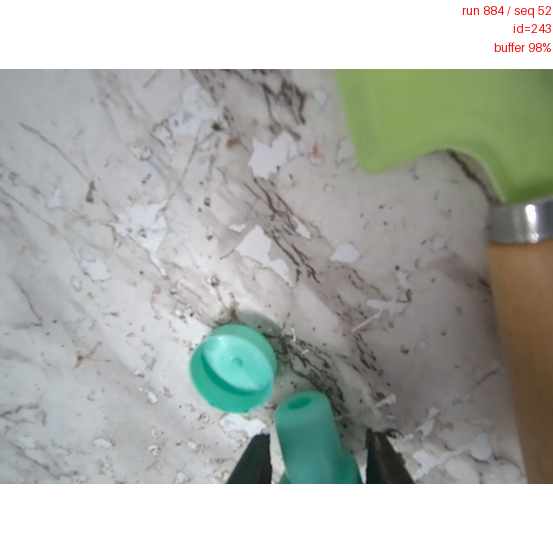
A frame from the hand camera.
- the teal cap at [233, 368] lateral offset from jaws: 0.026 m to the left
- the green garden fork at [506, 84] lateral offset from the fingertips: 0.041 m to the right
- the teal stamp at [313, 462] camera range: 0.085 m
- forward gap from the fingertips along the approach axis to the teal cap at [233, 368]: 0.014 m
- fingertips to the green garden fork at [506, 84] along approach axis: 0.012 m
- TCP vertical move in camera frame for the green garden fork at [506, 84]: Up
